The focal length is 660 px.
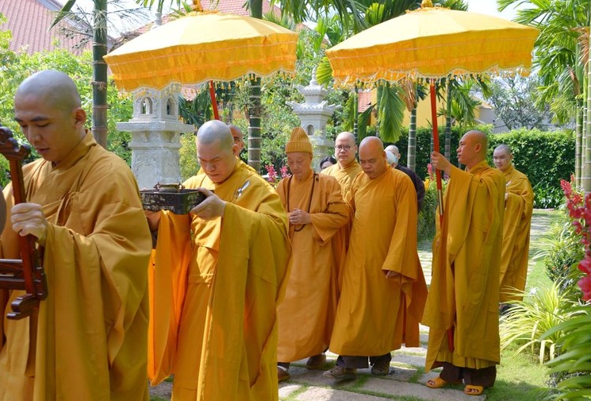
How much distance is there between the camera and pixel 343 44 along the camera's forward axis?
5702 millimetres

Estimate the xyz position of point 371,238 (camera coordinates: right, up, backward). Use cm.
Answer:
(67, -34, -585)

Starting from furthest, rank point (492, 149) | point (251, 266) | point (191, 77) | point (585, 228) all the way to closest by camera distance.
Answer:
1. point (492, 149)
2. point (191, 77)
3. point (251, 266)
4. point (585, 228)

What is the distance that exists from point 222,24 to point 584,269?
12.2 ft

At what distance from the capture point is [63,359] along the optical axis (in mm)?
2583

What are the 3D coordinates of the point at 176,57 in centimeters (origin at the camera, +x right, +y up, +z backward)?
(-92, 110, -510)

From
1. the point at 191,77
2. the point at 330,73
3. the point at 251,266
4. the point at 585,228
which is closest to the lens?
the point at 585,228

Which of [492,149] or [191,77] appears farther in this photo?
[492,149]

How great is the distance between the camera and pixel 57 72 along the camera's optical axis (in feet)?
8.63

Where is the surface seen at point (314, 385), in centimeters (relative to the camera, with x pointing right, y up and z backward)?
(16, -155, -554)

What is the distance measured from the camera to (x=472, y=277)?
5.36 metres

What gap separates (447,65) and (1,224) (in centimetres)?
389

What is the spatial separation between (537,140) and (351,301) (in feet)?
78.3

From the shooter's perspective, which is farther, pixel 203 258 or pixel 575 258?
pixel 575 258

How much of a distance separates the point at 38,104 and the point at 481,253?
12.7 feet

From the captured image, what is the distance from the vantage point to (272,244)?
392 cm

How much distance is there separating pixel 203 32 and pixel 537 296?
4232 mm

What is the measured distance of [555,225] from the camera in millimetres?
11328

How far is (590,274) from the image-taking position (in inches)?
85.6

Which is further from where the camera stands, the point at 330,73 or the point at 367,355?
the point at 330,73

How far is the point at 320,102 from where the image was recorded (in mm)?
12493

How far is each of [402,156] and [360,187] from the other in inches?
922

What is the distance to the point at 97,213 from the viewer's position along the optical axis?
8.97 ft
